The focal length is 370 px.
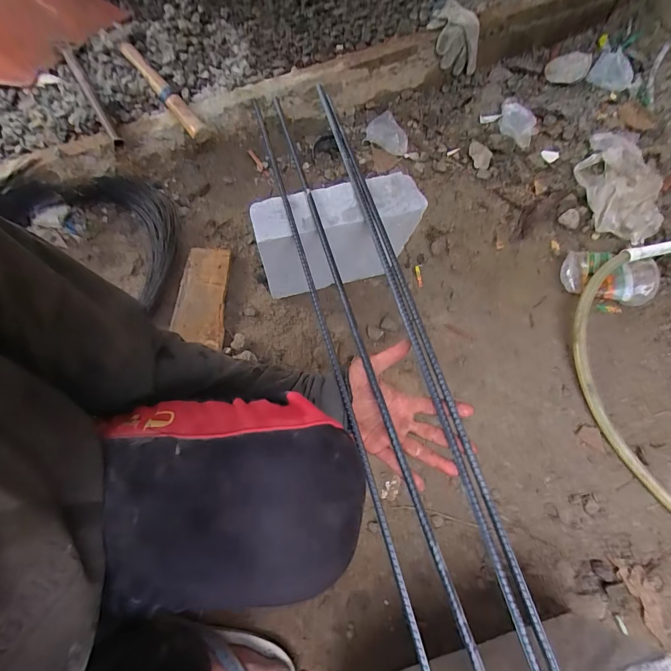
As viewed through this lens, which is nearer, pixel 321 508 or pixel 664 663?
pixel 321 508

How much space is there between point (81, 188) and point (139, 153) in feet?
0.45

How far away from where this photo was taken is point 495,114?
3.015 ft

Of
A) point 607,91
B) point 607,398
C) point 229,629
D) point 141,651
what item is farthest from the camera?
point 607,91

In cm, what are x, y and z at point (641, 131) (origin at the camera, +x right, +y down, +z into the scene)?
(74.8, -50.0, 90.8)

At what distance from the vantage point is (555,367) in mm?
694

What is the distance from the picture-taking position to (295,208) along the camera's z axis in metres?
0.56

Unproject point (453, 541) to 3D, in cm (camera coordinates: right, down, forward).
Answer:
(18.3, 31.9, 57.5)

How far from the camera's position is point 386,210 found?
1.840 feet

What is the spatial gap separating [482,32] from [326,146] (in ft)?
1.47

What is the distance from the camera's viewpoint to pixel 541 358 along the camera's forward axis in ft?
2.30

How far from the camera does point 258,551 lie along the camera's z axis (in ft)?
0.68

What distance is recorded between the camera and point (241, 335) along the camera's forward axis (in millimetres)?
689

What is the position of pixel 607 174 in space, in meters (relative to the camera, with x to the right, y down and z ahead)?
(0.615, -0.364, 0.840)

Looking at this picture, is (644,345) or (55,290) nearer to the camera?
(55,290)

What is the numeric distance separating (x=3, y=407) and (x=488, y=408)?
0.66 m

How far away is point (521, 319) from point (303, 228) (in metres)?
0.47

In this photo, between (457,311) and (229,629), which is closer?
(229,629)

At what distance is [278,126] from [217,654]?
0.95m

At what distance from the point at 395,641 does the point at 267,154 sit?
0.91m

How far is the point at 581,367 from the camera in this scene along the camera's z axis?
2.159 ft

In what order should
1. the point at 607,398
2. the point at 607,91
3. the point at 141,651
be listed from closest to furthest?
1. the point at 141,651
2. the point at 607,398
3. the point at 607,91

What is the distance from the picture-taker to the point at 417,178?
2.799ft
